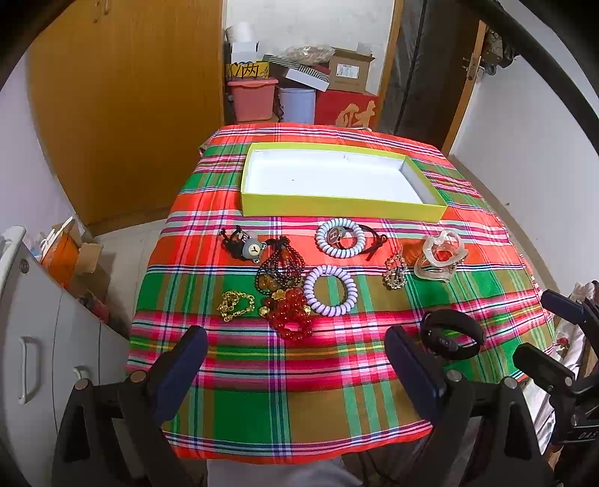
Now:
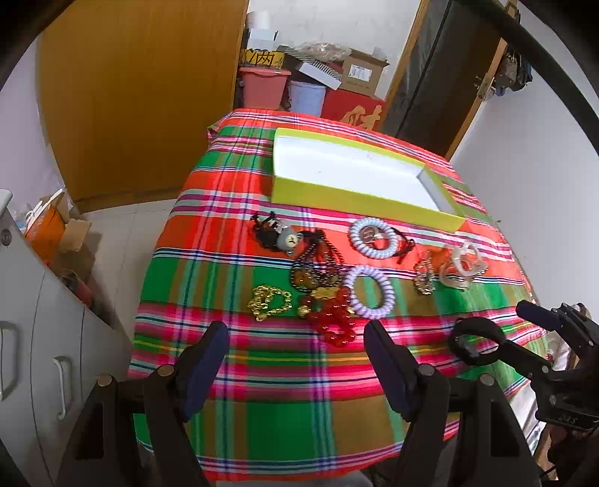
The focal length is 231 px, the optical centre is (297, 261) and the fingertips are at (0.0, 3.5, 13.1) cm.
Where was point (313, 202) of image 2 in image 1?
[282, 211]
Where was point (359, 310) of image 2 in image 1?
[318, 308]
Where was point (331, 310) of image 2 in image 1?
[284, 310]
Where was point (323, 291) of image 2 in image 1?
[281, 293]
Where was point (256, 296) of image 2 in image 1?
[224, 300]
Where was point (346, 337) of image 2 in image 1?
[301, 333]
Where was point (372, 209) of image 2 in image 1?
[342, 210]
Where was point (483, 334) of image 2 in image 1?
[451, 327]
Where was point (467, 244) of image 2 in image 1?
[446, 232]
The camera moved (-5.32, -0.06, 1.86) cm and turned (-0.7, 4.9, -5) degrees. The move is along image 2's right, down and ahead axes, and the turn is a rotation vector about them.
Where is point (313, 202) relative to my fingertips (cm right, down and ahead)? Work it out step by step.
Match in image 1: (282, 211)
Lens distortion: small
Without the rotation = (282, 211) rotated by (0.7, -4.9, 5) degrees = (267, 206)
Disparity in x = 267 - 313 = -46 px
Pixels from centre = 267 - 297 = -30 px
Depth = (focal length · move right - pixels from centre · move ahead) / disparity = (231 · (-5.32) - (-30) · 1.86) / (-46) = (-1228.92 - (-55.8)) / (-46) = -1173.12 / (-46) = 25.5 cm
Right of the camera ≈ 1.9 cm
Down from the camera ≈ -6.7 cm
From the fingertips = (right, down, depth) - fingertips = (1.9, -6.7, 25.5) - (0.0, 3.5, 13.1) = (1.9, -10.2, 12.4) cm
Would closing now pinch that exact spot? no
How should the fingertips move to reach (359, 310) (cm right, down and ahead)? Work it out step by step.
Match in image 1: (318, 308)
Lens distortion: small
Without the rotation = (318, 308) rotated by (0.7, -4.9, 5) degrees = (294, 306)
Disparity in x = 294 - 359 = -65 px
Pixels from centre = 294 - 297 = -3 px
Depth = (focal length · move right - pixels from centre · move ahead) / disparity = (231 · (-5.32) - (-3) · 1.86) / (-65) = (-1228.92 - (-5.58)) / (-65) = -1223.34 / (-65) = 18.8 cm
Right of the camera ≈ 5.3 cm
Down from the camera ≈ 4.1 cm
From the fingertips = (right, down, depth) - fingertips = (5.3, 4.1, 18.8) - (0.0, 3.5, 13.1) = (5.3, 0.6, 5.7) cm
Would closing now pinch that exact spot? no
